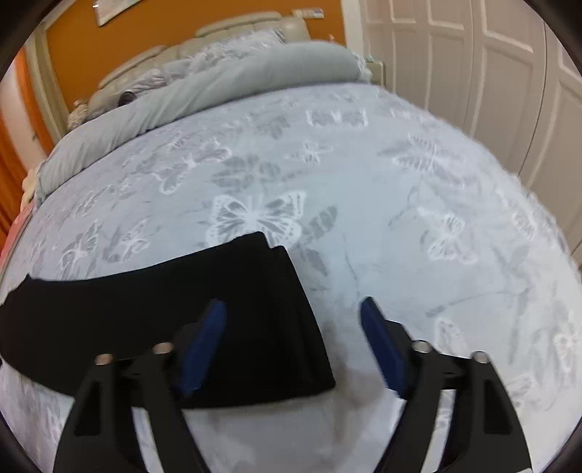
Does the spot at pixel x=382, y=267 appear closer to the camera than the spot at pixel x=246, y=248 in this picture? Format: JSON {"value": true}
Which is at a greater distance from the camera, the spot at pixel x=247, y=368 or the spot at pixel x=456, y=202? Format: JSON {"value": "spot at pixel x=456, y=202"}
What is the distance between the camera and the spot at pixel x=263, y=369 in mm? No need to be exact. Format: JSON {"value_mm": 139}
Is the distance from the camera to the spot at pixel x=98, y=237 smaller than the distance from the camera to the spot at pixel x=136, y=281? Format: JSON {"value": false}
